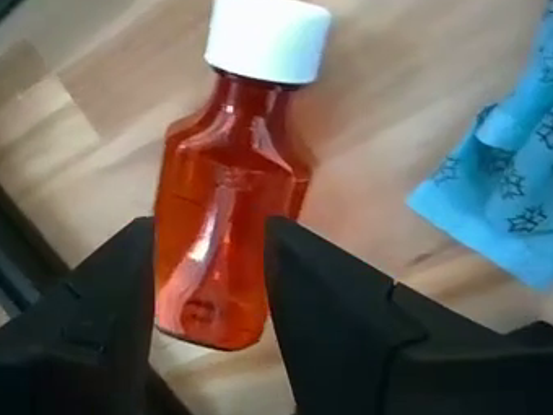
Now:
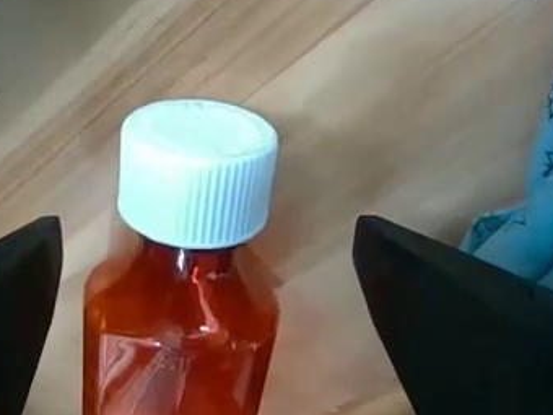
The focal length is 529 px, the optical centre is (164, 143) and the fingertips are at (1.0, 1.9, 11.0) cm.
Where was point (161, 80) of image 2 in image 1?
out of view
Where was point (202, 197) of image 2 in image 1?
[272, 39]
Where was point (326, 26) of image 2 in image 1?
out of view
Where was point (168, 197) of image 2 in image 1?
[247, 37]
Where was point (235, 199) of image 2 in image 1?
[295, 44]
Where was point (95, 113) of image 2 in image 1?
[194, 0]
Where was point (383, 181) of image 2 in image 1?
[410, 77]
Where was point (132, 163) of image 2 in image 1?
[223, 12]
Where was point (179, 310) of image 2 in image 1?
[241, 132]
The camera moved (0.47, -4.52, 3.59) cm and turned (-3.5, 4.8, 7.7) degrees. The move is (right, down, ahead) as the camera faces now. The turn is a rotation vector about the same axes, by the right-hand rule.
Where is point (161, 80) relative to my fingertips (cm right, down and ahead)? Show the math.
Same point in image 1: out of view, so can't triangulate
Depth by eye: about 11.5 cm
Right of the camera = (x - centre x) * depth / focal length = (161 - 164) * 11.5 / 529 = -0.1 cm
Down from the camera = (y - centre y) * depth / focal length = (80 - 143) * 11.5 / 529 = -1.4 cm
From the fingertips = (right, down, depth) - fingertips = (-0.1, -1.4, 11.5) - (1.0, 1.9, 11.0) = (-1.1, -3.3, 0.5) cm
If I closed now, would that point be between the fingertips? no
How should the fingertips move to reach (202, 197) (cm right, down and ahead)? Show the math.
Same point in image 1: (272, 39)
Lens distortion: small
Without the rotation = (272, 39) rotated by (3.5, -4.8, -7.7) degrees = (211, -4)
Parallax in y = -4 - 197 = -201 px
Pixels from centre = -4 - 143 = -147 px
Depth = (focal length * move down - pixels from centre * move ahead) / parallax = (529 * (-4.52) - (-147) * 3.59) / (-201) = (-2391.08 - (-527.73)) / (-201) = -1863.35 / (-201) = 9.3 cm
Right of the camera = (x - centre x) * depth / focal length = (202 - 164) * 9.3 / 529 = 0.7 cm
Down from the camera = (y - centre y) * depth / focal length = (197 - 143) * 9.3 / 529 = 0.9 cm
From the fingertips = (right, down, depth) - fingertips = (0.7, 0.9, 9.3) - (1.0, 1.9, 11.0) = (-0.3, -1.0, -1.7) cm
If I closed now, would that point be between the fingertips? maybe
